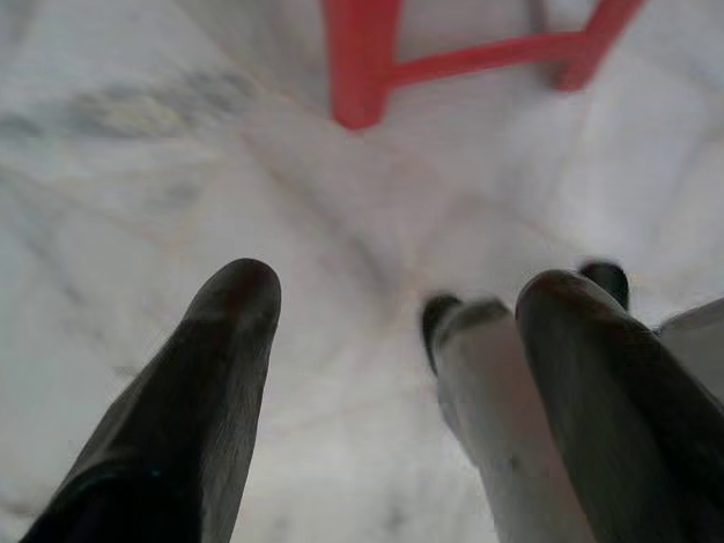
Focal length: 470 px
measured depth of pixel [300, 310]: 614 millimeters
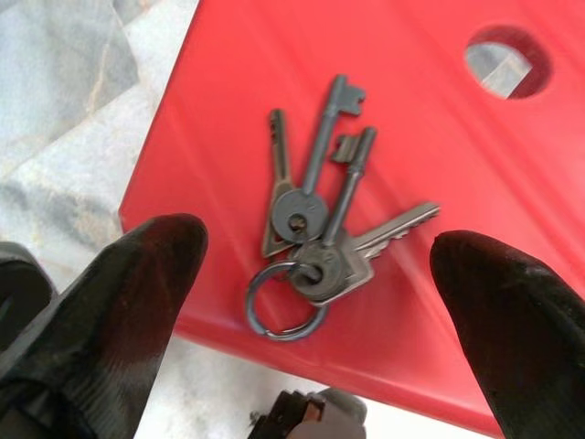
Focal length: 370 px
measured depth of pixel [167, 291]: 78 millimeters
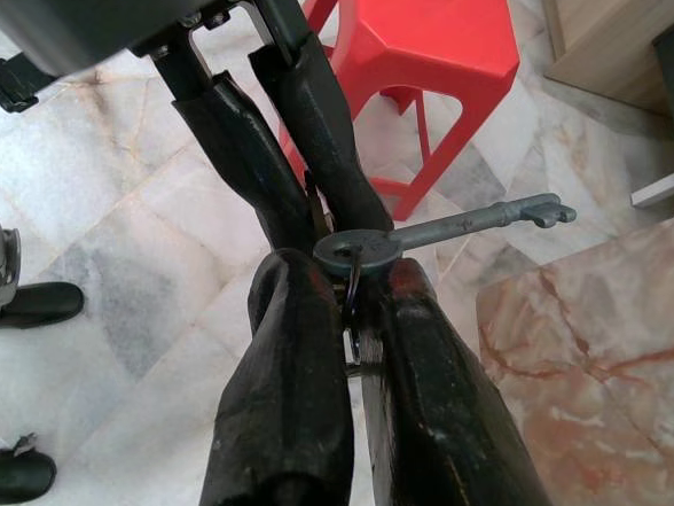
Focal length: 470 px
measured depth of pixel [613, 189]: 1283 millimeters
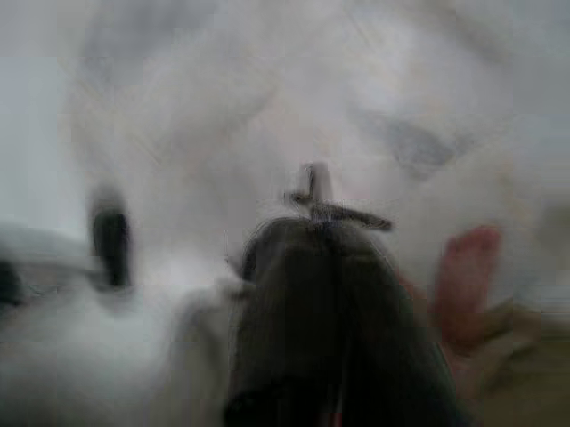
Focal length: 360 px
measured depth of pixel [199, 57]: 594 millimeters
